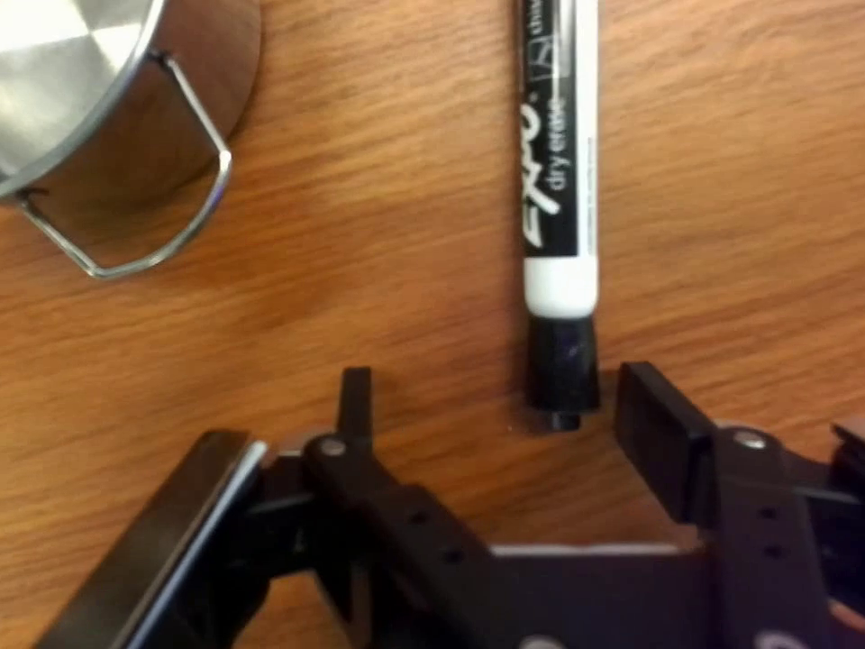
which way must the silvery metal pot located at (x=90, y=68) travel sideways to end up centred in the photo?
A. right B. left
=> A.
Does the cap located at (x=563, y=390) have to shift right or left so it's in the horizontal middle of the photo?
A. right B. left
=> B.
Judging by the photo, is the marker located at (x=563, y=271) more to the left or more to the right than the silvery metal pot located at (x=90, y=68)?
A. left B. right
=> B.
